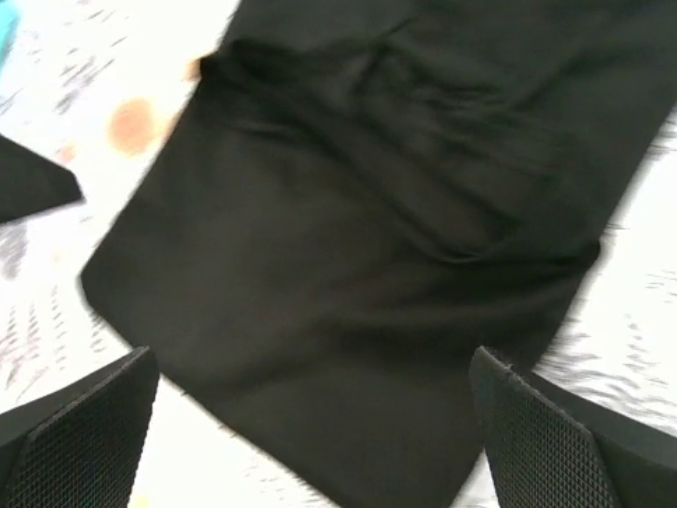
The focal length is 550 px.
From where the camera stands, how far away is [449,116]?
26.1 cm

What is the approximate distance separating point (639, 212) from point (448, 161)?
0.271 feet

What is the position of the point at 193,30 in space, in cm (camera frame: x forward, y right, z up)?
(32.8, -8.5, 13.2)

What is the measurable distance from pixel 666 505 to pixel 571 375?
0.178 metres

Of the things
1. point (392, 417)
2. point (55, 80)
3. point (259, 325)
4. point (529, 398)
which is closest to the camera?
point (529, 398)

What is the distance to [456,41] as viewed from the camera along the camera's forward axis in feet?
0.875

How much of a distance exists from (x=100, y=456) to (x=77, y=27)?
1.130ft

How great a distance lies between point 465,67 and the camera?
0.859 feet

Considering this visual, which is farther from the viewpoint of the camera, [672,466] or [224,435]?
[224,435]

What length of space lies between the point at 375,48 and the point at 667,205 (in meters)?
0.150

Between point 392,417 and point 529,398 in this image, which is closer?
point 529,398

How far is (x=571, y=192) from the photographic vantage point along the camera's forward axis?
23.8 cm

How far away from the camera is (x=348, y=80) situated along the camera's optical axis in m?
0.283

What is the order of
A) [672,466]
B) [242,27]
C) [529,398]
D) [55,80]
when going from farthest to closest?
[55,80] > [242,27] > [529,398] > [672,466]

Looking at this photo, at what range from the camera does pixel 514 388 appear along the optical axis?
116 mm

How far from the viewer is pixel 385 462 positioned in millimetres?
247

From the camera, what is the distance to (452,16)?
0.270 m

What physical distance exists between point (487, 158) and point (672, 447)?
186 mm

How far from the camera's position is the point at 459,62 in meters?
0.263

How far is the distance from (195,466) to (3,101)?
0.287m

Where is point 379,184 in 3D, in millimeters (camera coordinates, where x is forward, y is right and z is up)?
(268, 20, 33)

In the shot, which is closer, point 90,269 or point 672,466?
point 672,466

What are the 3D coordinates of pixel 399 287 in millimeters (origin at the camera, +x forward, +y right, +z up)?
(255, 28, -16)
